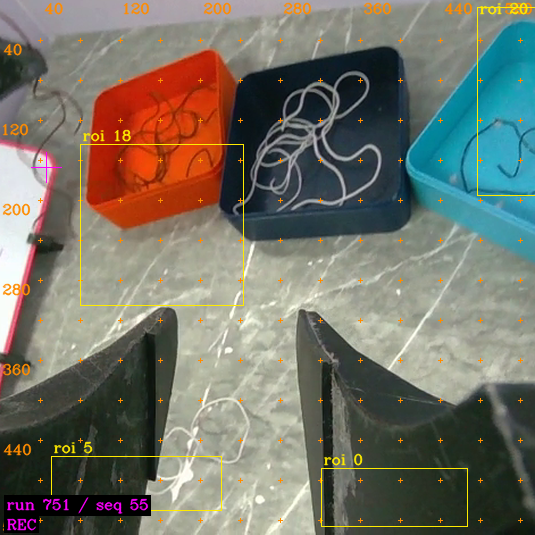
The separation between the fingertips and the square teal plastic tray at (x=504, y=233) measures 13.6 inches.
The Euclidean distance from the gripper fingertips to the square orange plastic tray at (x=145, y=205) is 17.6 inches.
